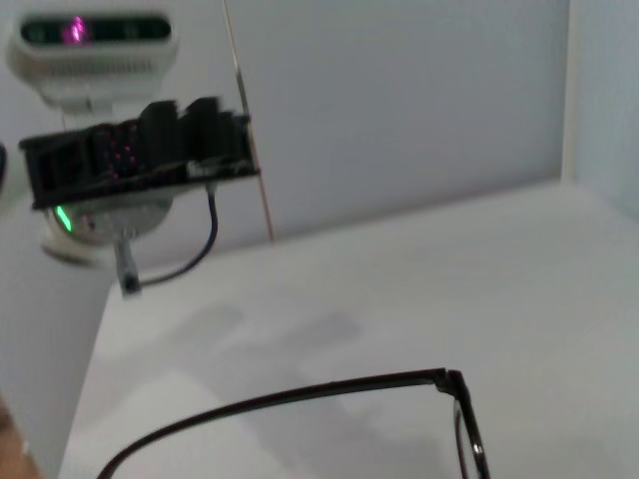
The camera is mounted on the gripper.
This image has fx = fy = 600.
Give the depth of the surface at (596, 312) relative to the camera.
(A) 828 millimeters
(B) 511 millimeters
(C) 1340 millimeters
(D) 2169 millimeters
B

The surface at (358, 191) to the surface at (367, 186), how far?
(A) 29 millimeters
(B) 13 millimeters
(C) 138 millimeters
(D) 63 millimeters
B

What distance separates the surface at (568, 47) from the camera?
(A) 217 millimeters
(B) 386 millimeters
(C) 686 millimeters
C

How much is the distance from the surface at (596, 312) to the surface at (568, 47)?
(A) 331 millimeters
(B) 663 millimeters
(C) 938 millimeters
(D) 469 millimeters
A

What's the z-distance of the surface at (550, 194) from the camera?
(A) 455 millimeters
(B) 703 millimeters
(C) 295 millimeters
B

Let me check the distance from the surface at (612, 423) to the surface at (610, 373).
(A) 51 millimeters
(B) 83 millimeters
(C) 135 millimeters
A

what is distance of the surface at (358, 191) to the camera
(A) 779 millimeters
(B) 501 millimeters
A

